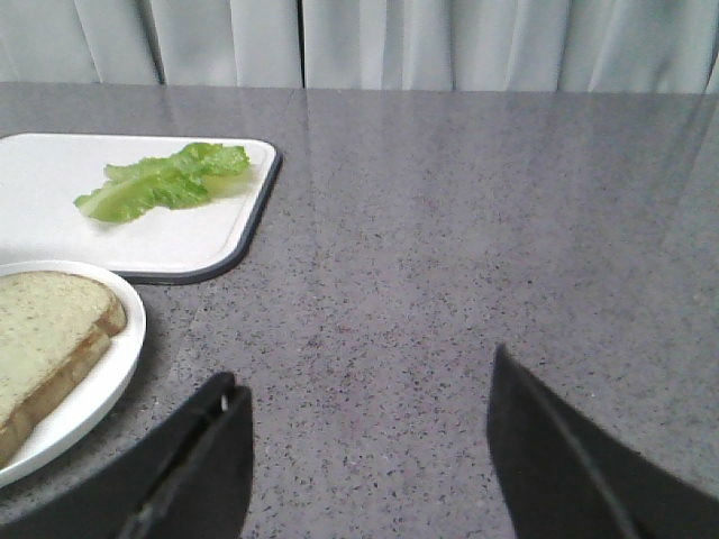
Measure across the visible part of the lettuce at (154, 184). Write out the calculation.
True size ~ 14.8 cm
Edge pixels: (77, 205), (249, 160)
Size in the image = sqrt((249 - 77)**2 + (205 - 160)**2) = 178 px
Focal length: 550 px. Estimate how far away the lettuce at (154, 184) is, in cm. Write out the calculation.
Distance from the camera = focal length * true size / size in the image = 550 * 14.8 / 178 = 45.7 cm
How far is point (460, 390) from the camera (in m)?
0.33
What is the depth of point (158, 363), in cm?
34.5
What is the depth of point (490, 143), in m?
0.61
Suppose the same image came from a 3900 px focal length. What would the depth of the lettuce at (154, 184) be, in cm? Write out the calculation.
Distance from the camera = focal length * true size / size in the image = 3900 * 14.8 / 178 = 324.3 cm
